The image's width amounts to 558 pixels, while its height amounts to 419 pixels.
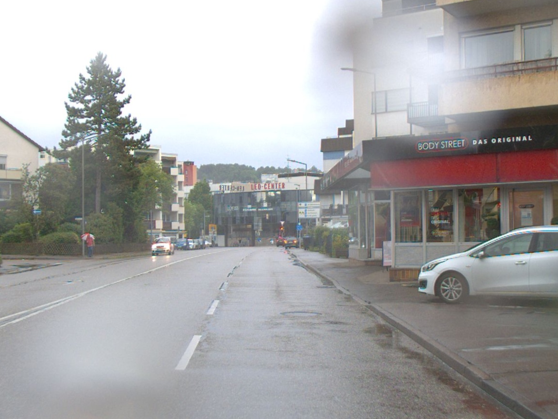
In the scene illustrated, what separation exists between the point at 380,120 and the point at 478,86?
31.2 metres

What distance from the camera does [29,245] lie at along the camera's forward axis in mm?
56121

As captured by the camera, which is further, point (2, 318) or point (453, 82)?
point (453, 82)

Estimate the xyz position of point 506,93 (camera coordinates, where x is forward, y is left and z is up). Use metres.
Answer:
(19.77, -5.71, 2.77)

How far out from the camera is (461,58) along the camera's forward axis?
22031 millimetres

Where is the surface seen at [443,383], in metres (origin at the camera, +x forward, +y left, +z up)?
(8.05, -1.70, -1.71)

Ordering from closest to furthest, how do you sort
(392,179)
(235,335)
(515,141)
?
(235,335) < (515,141) < (392,179)

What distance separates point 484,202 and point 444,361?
631 inches

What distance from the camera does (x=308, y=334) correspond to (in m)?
11.8

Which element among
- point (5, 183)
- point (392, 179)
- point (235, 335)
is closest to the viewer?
point (235, 335)

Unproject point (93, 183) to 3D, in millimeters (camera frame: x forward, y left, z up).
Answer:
(68864, 16282, 2157)

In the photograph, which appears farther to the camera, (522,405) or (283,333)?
(283,333)

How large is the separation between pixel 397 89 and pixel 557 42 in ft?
98.7

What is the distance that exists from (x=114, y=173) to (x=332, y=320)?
55501 millimetres

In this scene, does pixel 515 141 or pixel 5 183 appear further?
pixel 5 183

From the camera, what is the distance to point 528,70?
64.2ft

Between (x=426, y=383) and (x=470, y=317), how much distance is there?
5402mm

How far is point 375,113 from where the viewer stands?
51.7 meters

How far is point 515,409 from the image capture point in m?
6.76

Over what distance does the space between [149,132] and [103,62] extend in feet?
24.0

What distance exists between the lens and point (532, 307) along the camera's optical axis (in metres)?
14.8

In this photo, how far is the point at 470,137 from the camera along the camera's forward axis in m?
20.3

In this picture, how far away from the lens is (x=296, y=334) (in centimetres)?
1183
